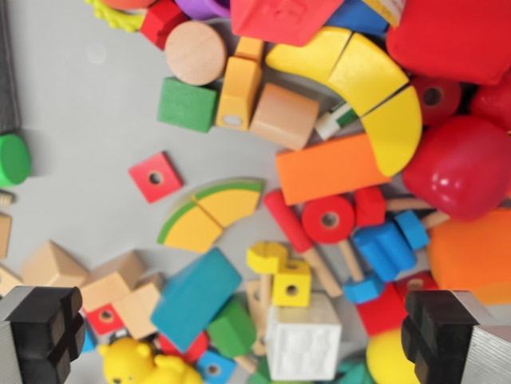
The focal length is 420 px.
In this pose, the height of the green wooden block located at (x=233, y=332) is 0.037 m.
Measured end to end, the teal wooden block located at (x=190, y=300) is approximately 0.085 m.
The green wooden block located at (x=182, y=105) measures 0.041 m across.
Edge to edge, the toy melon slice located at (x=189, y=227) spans 0.044 m.
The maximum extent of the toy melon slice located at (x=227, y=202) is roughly 0.052 m.
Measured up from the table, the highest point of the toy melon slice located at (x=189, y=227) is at 0.025 m.
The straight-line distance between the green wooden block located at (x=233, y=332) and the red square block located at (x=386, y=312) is 0.135 m.
